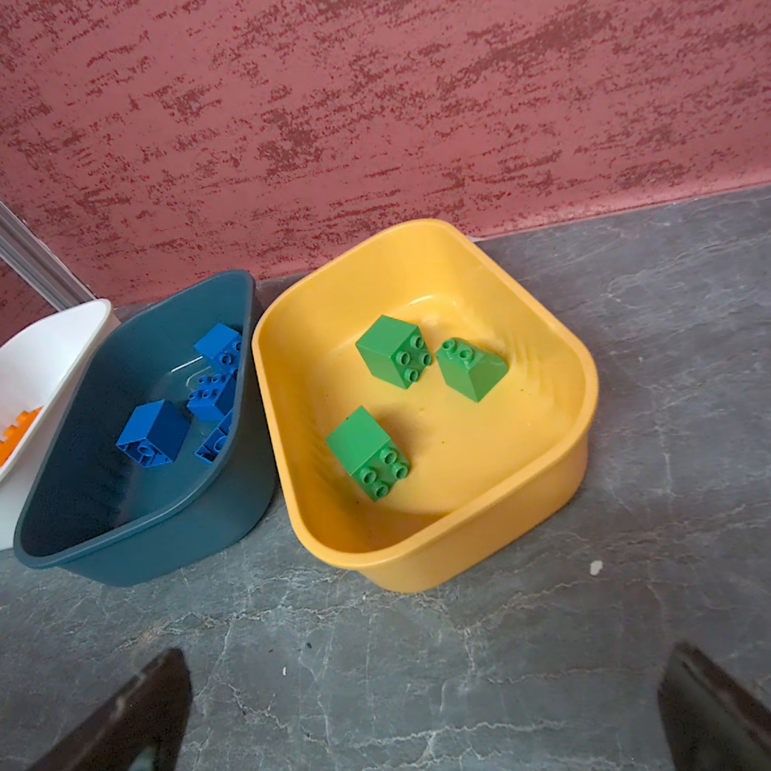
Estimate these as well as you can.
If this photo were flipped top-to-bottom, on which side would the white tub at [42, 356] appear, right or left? left
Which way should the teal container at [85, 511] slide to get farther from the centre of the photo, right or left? left
